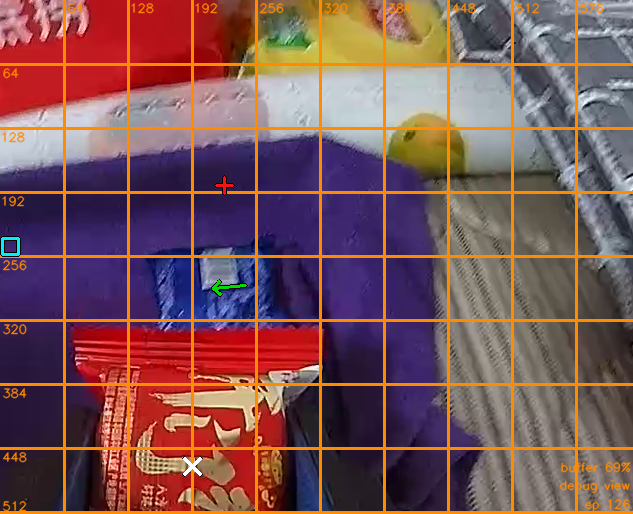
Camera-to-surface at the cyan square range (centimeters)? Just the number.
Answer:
23.5
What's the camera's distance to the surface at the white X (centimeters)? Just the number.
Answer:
9.7
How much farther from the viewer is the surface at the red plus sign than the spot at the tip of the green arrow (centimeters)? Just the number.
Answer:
3.7
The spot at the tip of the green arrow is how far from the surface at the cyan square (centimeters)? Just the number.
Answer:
10.9
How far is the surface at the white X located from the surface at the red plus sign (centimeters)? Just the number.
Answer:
16.3
